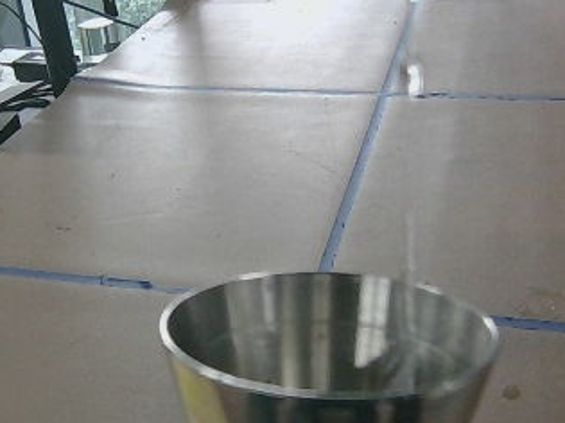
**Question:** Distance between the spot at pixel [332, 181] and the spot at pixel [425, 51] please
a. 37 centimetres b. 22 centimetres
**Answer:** a

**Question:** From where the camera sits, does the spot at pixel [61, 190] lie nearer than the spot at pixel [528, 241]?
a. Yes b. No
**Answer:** b

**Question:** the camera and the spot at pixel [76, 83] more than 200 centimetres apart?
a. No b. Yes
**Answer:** a

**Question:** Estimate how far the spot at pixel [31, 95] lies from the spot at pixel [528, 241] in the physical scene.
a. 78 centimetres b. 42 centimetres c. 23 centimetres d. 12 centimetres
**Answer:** a

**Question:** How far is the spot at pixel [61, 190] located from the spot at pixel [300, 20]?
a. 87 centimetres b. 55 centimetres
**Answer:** b

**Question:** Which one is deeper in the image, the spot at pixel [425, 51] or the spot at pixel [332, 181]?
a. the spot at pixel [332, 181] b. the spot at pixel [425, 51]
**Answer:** b

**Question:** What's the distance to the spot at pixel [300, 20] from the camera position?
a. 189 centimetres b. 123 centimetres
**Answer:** b

